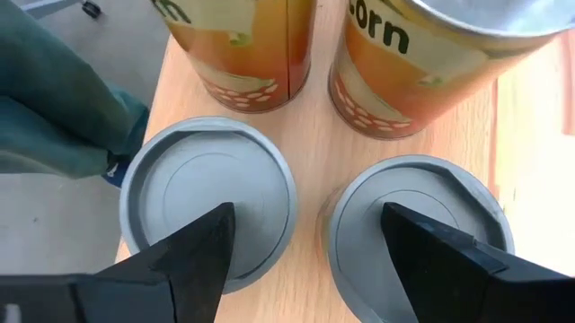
### Give me the range from the camera to the point at <241, 84>. Answer in a sentence.
It's about 0.130 metres away.

### Give me the range from the camera to the point at <30, 268>. Answer in a sentence.
It's about 1.023 metres away.

### Give me the range from the camera to the point at <444, 294>. Answer in a sentence.
It's about 0.072 metres away.

